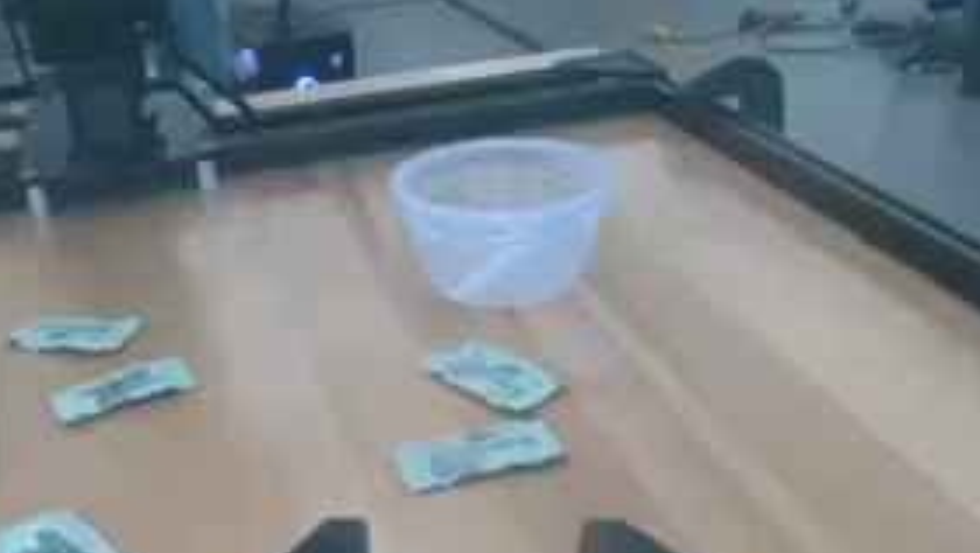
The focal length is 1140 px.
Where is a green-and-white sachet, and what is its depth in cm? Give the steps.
Pixel: (519, 446)
Edge pixels: (401, 471), (551, 438)
Size in pixels = √((551 − 401)² + (471 − 438)²) = 154 px
Real size ≈ 6.0 cm
Distance from the camera = focal length × real size / size in pixels = 1140 × 6.0 / 154 = 44.4 cm
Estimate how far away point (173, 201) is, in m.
0.71
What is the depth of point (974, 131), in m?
3.42
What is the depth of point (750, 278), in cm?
54.5
